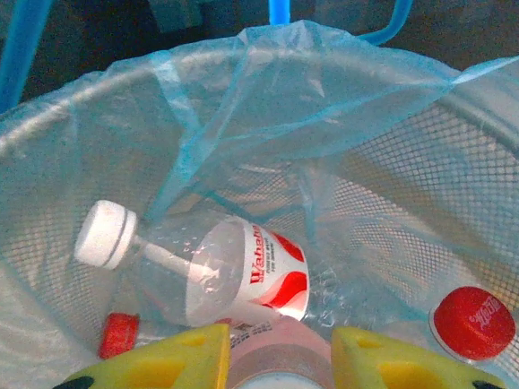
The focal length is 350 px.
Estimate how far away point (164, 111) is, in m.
0.156
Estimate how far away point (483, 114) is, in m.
0.128
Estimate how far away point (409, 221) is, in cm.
20.4
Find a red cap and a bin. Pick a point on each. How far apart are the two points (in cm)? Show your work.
Red cap: at (120, 327), depth: about 21.5 cm
Bin: at (338, 107), depth: about 14.5 cm
Difference across the image: about 16.8 cm
Depth difference = 21.5 - 14.5 = 7.0 cm
Distance = sqrt(difference across the image^2 + depth difference^2) = sqrt(16.8^2 + 7.0^2) = 18.2 cm
